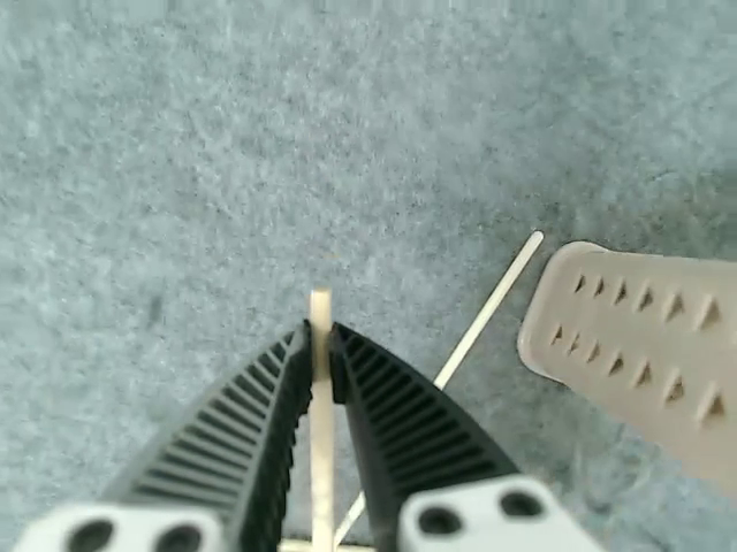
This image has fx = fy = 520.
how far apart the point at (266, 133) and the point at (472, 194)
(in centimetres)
About 10.6 centimetres
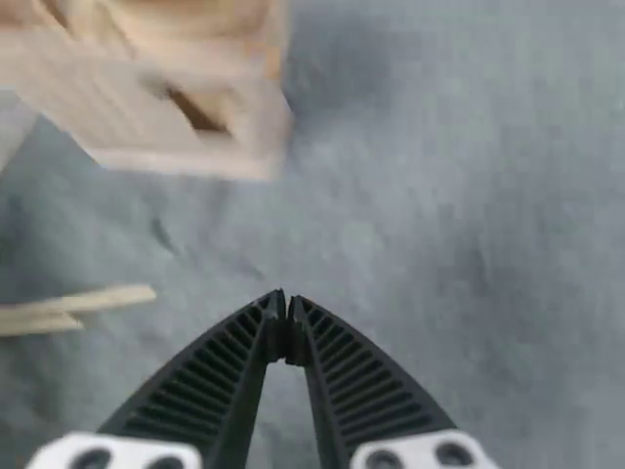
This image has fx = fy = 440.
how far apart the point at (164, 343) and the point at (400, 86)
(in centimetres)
About 26.4 centimetres
